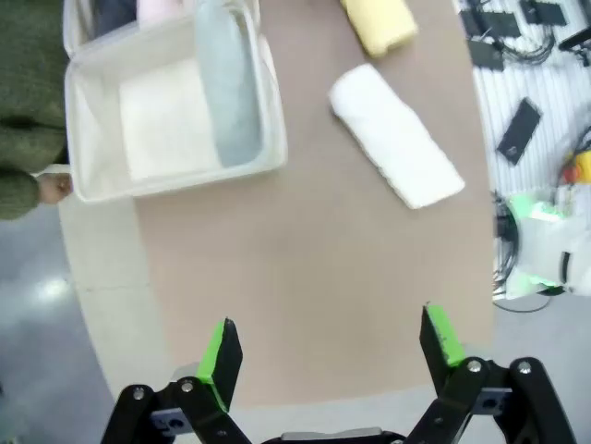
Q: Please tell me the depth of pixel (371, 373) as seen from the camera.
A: 56.2 cm
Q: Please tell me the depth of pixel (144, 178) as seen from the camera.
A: 47.5 cm
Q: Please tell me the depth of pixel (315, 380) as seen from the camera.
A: 55.3 cm
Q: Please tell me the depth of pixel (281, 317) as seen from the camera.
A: 53.0 cm
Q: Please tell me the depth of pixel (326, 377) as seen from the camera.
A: 55.4 cm
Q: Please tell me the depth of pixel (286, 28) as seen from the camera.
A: 46.2 cm
